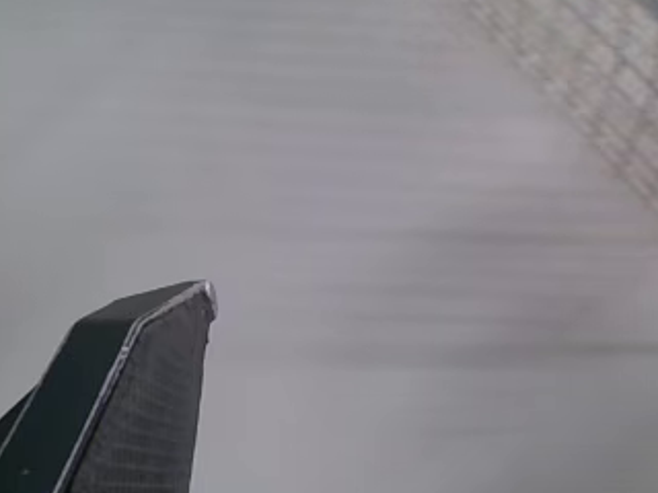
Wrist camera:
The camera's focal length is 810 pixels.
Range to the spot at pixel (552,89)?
Somewhere near 28.8cm.

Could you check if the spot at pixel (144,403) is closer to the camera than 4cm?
no

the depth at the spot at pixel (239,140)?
Close to 30.2cm.

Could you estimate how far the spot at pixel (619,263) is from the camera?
That's 25.3cm.

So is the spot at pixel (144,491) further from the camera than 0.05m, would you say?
yes

